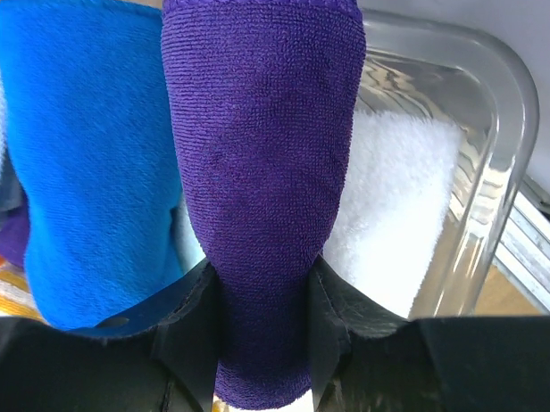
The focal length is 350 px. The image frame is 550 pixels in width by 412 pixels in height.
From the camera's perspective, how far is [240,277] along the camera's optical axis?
0.112 metres

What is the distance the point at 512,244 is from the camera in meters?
0.242

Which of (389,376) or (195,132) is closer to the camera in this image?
(389,376)

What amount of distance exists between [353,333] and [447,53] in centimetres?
13.6

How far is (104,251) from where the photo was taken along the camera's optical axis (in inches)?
6.32

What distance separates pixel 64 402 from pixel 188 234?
0.149m

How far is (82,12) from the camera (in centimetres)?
14.0

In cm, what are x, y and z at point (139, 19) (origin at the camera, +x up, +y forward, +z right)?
(7.8, 14.7, -5.6)

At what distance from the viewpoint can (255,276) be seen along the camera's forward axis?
110mm

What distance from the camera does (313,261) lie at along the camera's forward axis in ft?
0.390

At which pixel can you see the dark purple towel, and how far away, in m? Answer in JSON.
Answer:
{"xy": [262, 154], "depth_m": 0.103}

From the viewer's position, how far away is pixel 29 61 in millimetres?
145

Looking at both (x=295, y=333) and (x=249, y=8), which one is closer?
(x=249, y=8)

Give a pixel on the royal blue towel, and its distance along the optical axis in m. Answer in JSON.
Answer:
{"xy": [88, 163], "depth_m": 0.154}

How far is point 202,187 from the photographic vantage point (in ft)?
0.351

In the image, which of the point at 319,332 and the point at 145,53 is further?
the point at 145,53

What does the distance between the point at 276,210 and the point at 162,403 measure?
0.057 metres

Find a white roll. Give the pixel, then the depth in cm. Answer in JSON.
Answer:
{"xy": [394, 208], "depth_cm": 16.2}

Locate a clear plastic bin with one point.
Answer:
(506, 119)

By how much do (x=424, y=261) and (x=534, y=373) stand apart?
0.512 feet

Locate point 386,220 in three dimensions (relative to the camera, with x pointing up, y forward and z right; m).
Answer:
(-0.007, 0.164, 0.052)
